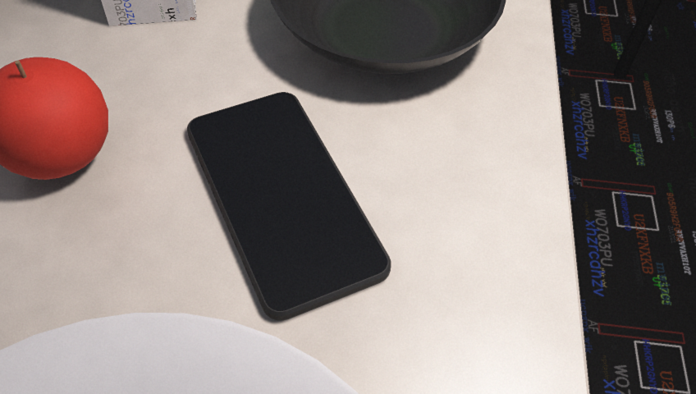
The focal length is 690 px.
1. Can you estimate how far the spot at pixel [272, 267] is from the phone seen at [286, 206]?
Around 4.0 cm
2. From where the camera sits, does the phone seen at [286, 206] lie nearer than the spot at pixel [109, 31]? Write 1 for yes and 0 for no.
1
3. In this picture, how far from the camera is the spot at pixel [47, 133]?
Around 36.1 cm
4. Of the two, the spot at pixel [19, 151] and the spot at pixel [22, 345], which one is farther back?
The spot at pixel [19, 151]
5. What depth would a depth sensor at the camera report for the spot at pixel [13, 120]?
Around 35.6 cm
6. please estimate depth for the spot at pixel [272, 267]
Around 36.2 cm
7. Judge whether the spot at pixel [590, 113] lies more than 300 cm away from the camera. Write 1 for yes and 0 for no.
0
